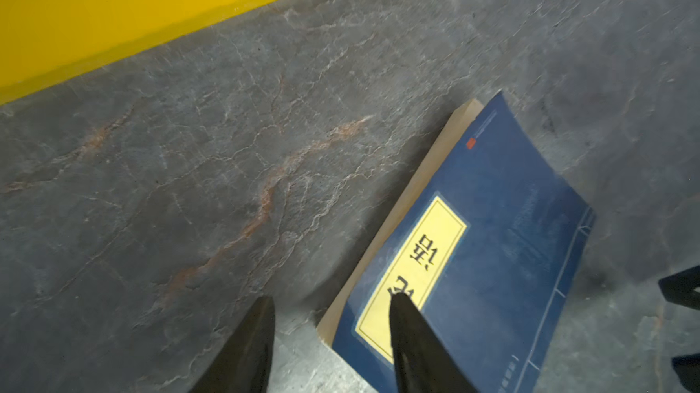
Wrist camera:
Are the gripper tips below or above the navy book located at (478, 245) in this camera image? below
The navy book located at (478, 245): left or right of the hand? right
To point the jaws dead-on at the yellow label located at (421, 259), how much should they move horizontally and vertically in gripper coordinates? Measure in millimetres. 60 to the right, then 39 down
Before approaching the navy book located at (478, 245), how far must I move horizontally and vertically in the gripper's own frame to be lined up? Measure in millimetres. 101 to the right, then 38 down
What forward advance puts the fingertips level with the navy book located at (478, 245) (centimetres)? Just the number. 7.1
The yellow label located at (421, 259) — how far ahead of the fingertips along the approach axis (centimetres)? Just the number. 6.1
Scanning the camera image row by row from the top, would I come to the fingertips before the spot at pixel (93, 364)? yes
